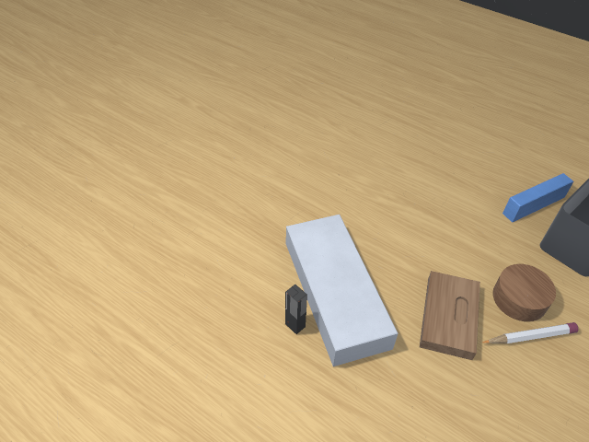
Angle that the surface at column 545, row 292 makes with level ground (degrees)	0 degrees
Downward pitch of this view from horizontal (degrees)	49 degrees
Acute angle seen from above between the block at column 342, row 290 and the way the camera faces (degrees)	19 degrees
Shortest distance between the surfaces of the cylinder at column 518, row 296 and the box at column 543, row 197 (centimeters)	7.6 cm
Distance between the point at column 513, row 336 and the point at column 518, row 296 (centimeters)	3.9 cm
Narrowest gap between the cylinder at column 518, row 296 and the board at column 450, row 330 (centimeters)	1.6 cm
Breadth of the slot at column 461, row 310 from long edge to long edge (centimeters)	1.2 cm
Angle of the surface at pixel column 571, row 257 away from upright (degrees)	0 degrees
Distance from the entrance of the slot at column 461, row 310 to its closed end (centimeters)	0.4 cm
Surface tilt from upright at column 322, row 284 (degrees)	90 degrees
